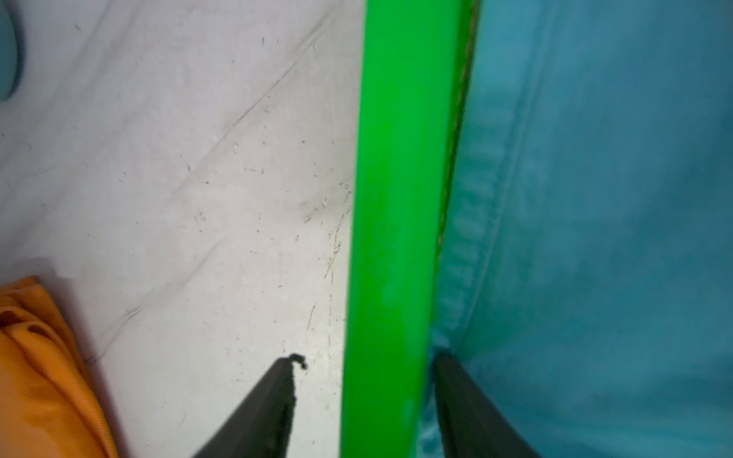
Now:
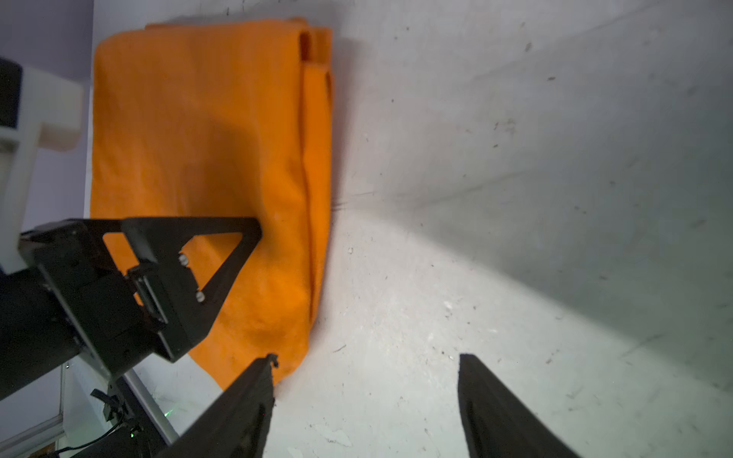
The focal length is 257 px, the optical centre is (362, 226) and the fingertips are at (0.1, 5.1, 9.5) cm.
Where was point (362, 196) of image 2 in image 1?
[147, 295]
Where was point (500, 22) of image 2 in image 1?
[170, 157]
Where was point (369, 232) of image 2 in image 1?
[162, 319]
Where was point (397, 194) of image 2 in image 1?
[166, 284]
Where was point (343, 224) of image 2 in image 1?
[144, 322]
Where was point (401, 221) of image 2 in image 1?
[176, 302]
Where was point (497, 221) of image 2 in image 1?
[223, 276]
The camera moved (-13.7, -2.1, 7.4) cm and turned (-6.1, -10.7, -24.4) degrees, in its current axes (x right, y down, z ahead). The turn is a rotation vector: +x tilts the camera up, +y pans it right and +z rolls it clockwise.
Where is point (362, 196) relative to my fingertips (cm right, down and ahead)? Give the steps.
In image 1: (147, 295)
Lens distortion: small
Without the rotation = (147, 295) rotated by (6.1, 10.7, 24.4) degrees = (216, 188)
Shift in x = 216 − 362 = -146 px
Pixels from centre = 216 − 362 = -146 px
Depth = (focal length × move right − pixels from centre × move ahead) ÷ shift = (257 × (-13.7) − (-146) × 7.4) ÷ (-146) = (-3520.9 − (-1080.4)) ÷ (-146) = -2440.5 ÷ (-146) = 16.7 cm
Right of the camera = (x − centre x) × depth ÷ focal length = (362 − 362) × 16.7 ÷ 257 = 0.0 cm
Down from the camera = (y − centre y) × depth ÷ focal length = (196 − 226) × 16.7 ÷ 257 = -1.9 cm
From the fingertips = (right, down, depth) − fingertips = (0.0, -1.9, 16.7) − (0.1, 5.1, 9.5) = (-0.1, -7.0, 7.2) cm
Between the fingers? no
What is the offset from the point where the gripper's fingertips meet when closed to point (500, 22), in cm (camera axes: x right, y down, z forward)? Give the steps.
In image 1: (170, 157)
Lens distortion: small
Without the rotation = (170, 157) rotated by (6.1, 10.7, 24.4) degrees = (275, 75)
Shift in x = 275 − 500 = -225 px
Pixels from centre = 275 − 362 = -87 px
Depth = (focal length × move right − pixels from centre × move ahead) ÷ shift = (257 × (-13.7) − (-87) × 7.4) ÷ (-225) = (-3520.9 − (-643.8)) ÷ (-225) = -2877.1 ÷ (-225) = 12.8 cm
Right of the camera ≈ 6.9 cm
Down from the camera ≈ -9.5 cm
From the fingertips = (right, down, depth) − fingertips = (6.9, -9.5, 12.8) − (0.1, 5.1, 9.5) = (6.8, -14.6, 3.3) cm
Between the fingers? no
